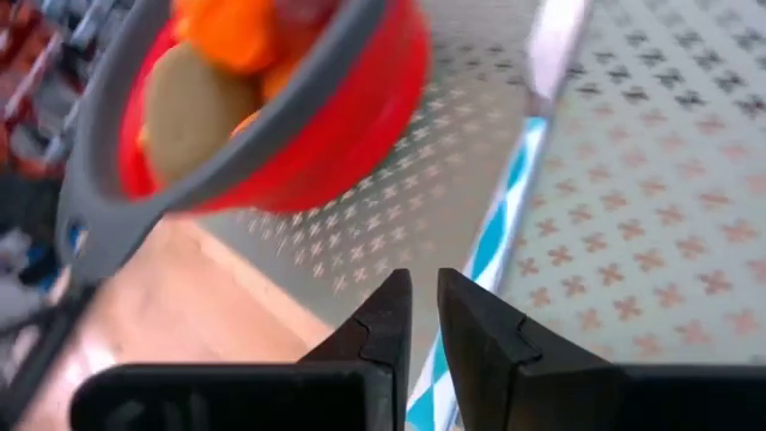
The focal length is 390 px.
How far away does the red bowl near x=341, y=144 sit from the point where this was shot? A rough figure will do. Answer in a sentence.
The distance from the camera to the red bowl near x=341, y=144 is 15 centimeters.
The red bowl near x=341, y=144: lateral and vertical shift needed to align the TCP? A rough figure will do. Answer in a sentence.
The alignment correction needed for the red bowl near x=341, y=144 in the gripper's frame is 3 centimeters to the left and 3 centimeters up.
